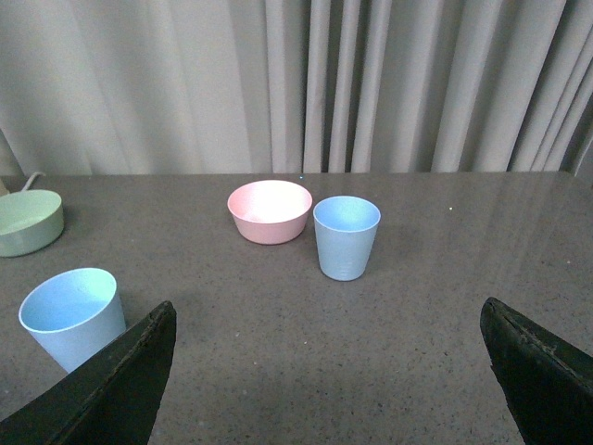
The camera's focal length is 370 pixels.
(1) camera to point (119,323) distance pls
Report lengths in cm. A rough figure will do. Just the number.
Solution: 34
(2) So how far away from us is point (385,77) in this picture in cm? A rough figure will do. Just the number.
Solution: 62
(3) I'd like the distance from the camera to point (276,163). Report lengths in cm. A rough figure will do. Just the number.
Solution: 71
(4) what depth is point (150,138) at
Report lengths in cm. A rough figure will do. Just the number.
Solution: 69
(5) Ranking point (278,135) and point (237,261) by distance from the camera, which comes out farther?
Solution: point (278,135)
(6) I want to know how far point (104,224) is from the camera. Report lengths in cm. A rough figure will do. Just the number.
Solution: 56
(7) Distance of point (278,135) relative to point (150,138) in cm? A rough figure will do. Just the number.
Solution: 24
